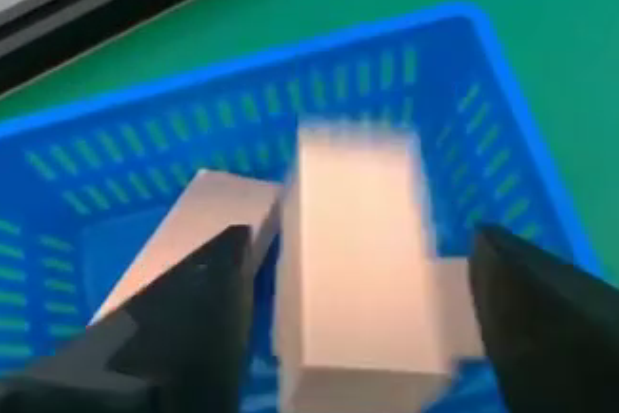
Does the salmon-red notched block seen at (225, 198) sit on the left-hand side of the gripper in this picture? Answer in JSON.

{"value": true}

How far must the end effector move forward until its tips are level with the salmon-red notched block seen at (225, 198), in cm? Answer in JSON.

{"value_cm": 7.9}

